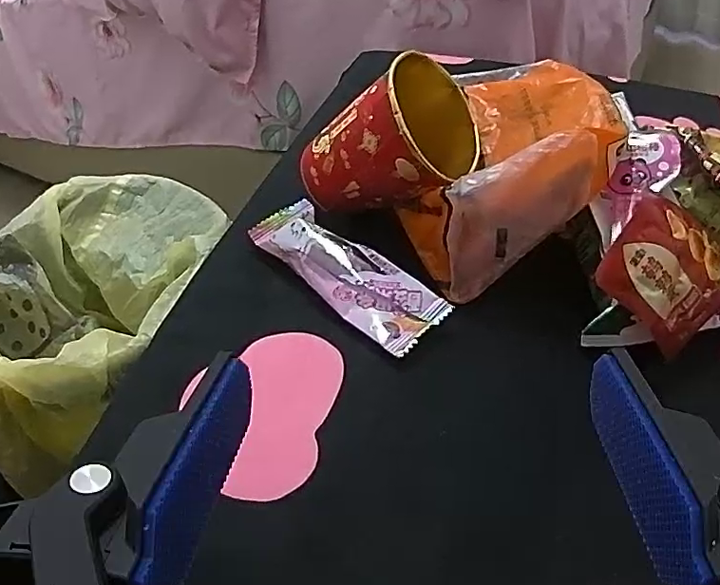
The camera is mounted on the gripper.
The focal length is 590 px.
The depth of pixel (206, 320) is 28.7 centimetres.
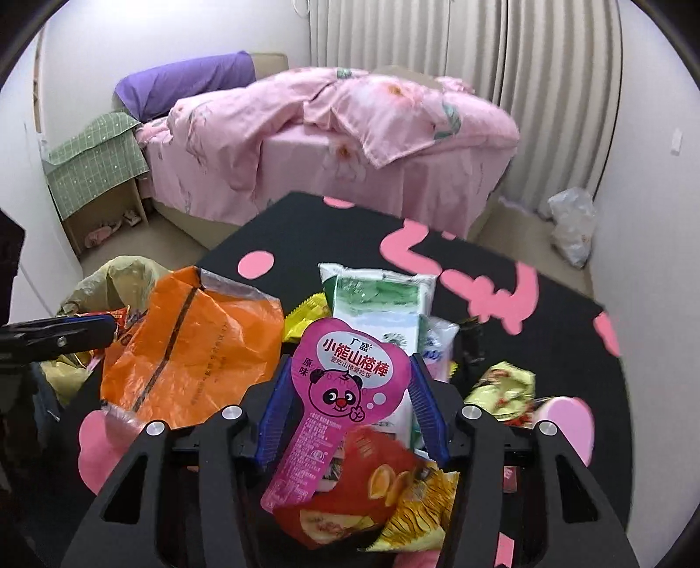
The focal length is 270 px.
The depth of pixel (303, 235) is 30.8 centimetres.
